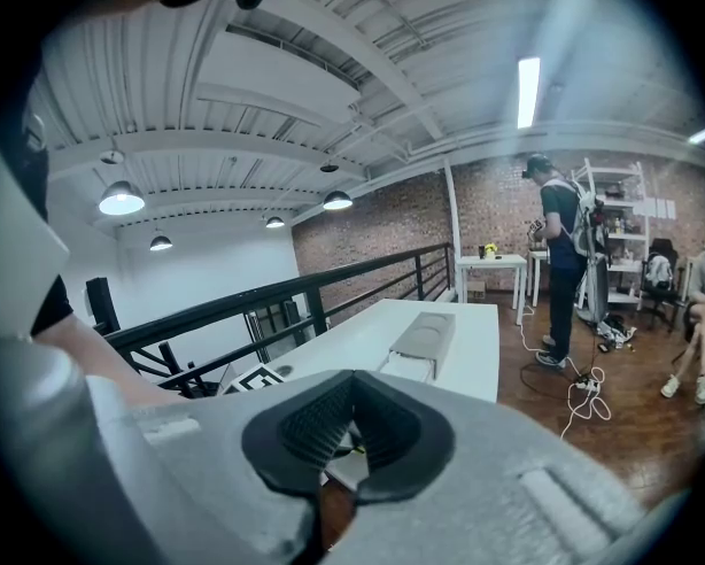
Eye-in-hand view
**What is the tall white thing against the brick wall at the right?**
It is a shelving unit with things on its shelves.

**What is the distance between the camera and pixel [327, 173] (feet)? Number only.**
11.0

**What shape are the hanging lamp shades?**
Dome-shaped

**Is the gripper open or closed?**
Closed, with the fingertips touching

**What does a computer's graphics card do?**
It processes and produces the images shown on the screen.

